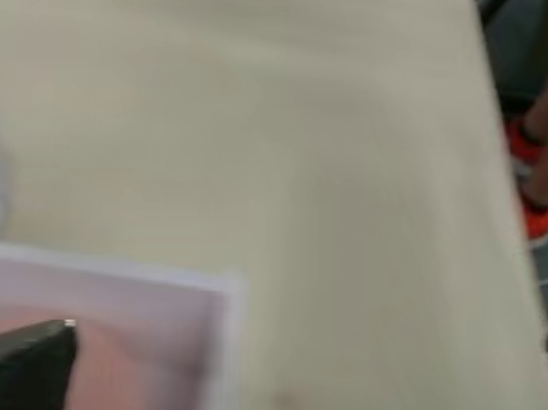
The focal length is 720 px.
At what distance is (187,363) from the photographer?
19.5cm

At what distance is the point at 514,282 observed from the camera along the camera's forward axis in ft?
1.16

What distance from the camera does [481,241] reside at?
0.37 meters

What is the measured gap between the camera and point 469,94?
47.7 cm

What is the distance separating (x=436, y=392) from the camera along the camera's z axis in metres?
0.29

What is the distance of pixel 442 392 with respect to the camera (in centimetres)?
29.5

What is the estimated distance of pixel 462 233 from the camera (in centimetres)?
37.4

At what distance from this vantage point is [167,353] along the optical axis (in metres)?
0.19
